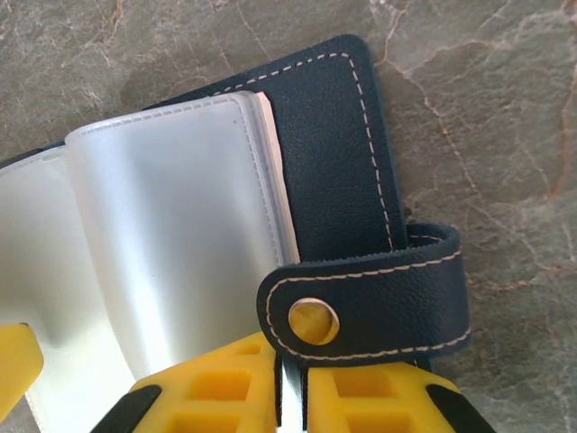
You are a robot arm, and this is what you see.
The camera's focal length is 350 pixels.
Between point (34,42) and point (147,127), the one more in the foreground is point (147,127).
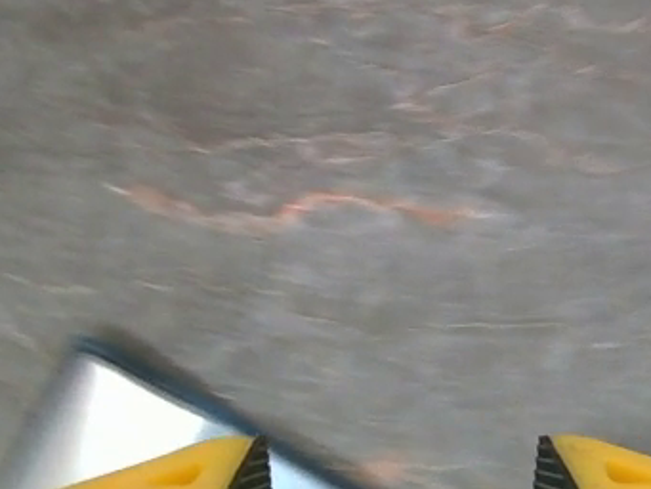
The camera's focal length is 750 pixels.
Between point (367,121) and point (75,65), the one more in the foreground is point (367,121).
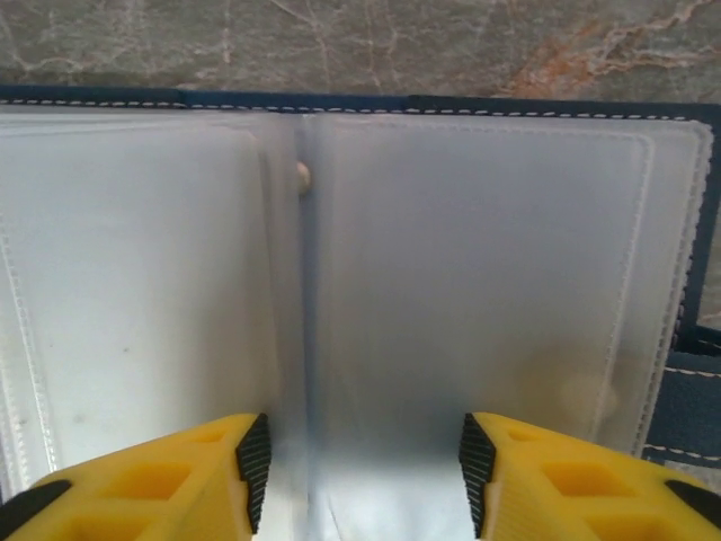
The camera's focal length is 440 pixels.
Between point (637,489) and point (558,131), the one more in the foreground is point (637,489).
